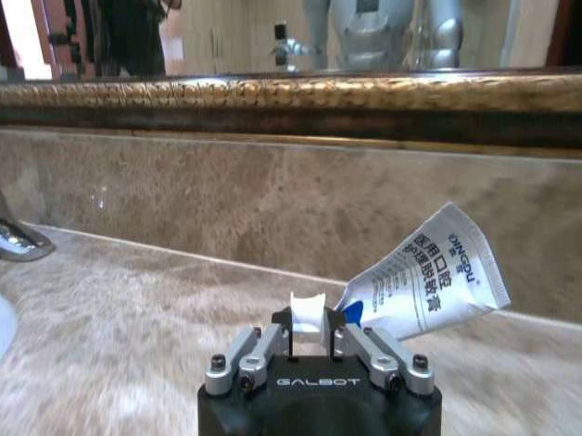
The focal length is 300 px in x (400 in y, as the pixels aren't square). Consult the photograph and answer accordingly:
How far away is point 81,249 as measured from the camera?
45.3 cm

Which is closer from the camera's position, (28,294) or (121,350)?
(121,350)

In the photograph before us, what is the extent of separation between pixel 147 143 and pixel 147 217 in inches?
3.18

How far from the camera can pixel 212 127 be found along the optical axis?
37.7 cm

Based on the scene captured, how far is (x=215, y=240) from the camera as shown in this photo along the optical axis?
40.9 cm

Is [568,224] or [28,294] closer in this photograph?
[568,224]

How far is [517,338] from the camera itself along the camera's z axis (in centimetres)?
28.0

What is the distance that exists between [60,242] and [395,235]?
1.635 feet

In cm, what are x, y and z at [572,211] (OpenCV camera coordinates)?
(25.7, -0.4, 27.2)

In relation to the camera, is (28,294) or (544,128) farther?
(28,294)

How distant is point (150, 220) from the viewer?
0.440 metres

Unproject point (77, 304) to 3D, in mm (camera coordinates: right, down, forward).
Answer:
(-248, 75, 347)

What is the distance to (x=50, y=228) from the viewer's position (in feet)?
1.684

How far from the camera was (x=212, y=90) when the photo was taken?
34.9cm

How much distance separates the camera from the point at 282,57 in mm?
1090

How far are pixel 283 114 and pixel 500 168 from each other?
8.68 inches

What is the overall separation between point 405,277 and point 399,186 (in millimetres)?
143
